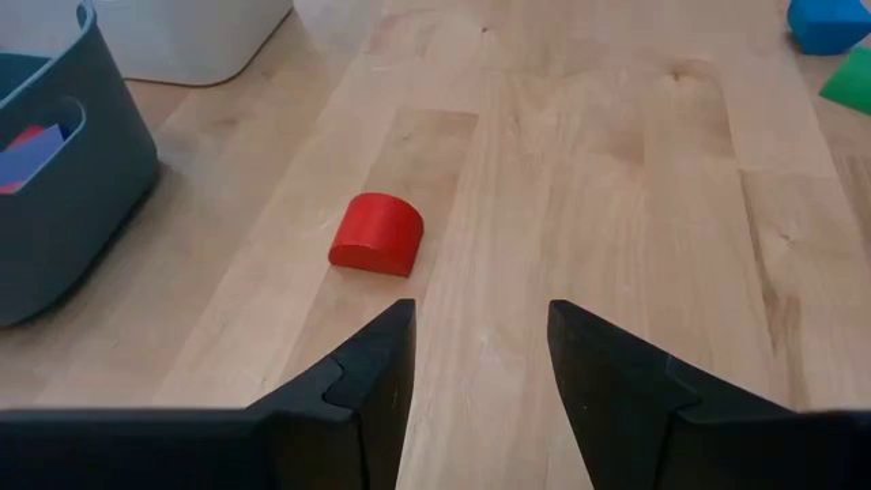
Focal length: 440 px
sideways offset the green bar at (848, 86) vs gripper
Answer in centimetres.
Right by 21.9 centimetres
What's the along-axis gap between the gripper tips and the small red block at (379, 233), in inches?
3.4 inches
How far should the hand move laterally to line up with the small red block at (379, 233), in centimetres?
Left by 3.6 centimetres
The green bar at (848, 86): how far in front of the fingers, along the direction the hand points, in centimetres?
16.6 centimetres
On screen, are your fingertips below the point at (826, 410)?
No
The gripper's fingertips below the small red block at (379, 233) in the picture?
Yes
